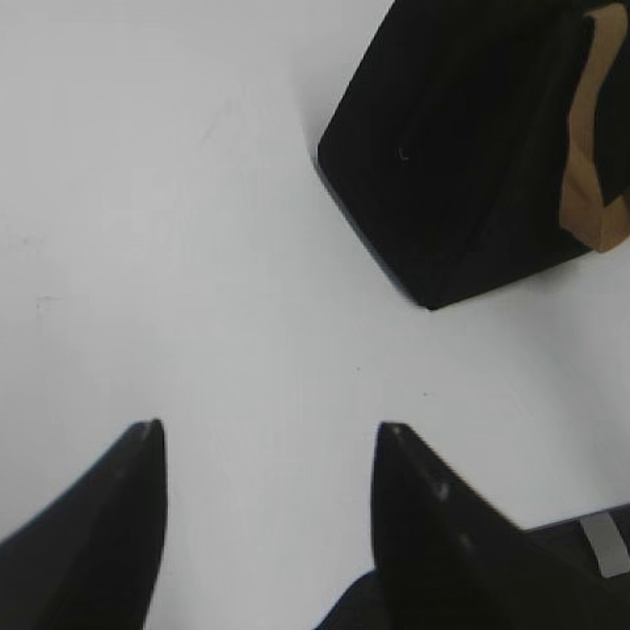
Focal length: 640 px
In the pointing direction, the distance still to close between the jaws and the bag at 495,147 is 21.3 cm.
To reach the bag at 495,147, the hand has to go right.
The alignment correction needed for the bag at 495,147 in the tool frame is 10.8 cm right and 3.1 cm up.
